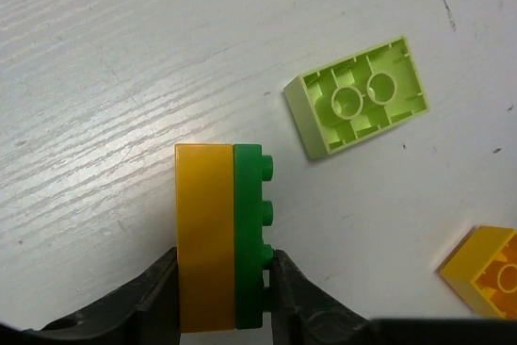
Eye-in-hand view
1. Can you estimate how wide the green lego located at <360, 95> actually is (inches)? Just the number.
1.2
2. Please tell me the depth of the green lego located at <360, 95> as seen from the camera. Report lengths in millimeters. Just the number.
141
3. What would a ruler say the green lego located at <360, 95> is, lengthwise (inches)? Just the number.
2.0
